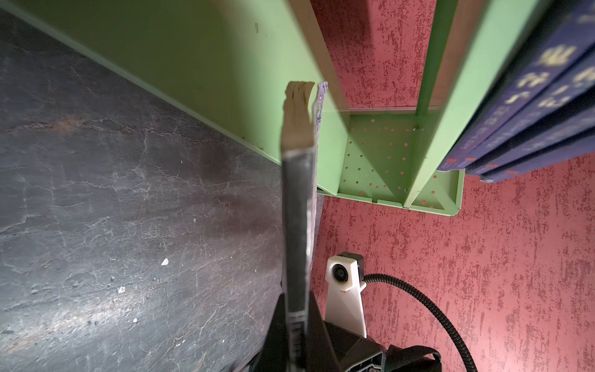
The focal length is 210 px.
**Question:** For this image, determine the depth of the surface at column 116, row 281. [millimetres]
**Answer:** 221 millimeters

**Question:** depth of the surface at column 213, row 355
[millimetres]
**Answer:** 366 millimeters

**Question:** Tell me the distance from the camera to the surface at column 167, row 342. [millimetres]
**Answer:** 284 millimeters

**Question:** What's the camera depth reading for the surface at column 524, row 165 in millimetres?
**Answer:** 103 millimeters

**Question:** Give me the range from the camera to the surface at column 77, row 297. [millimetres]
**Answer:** 195 millimeters

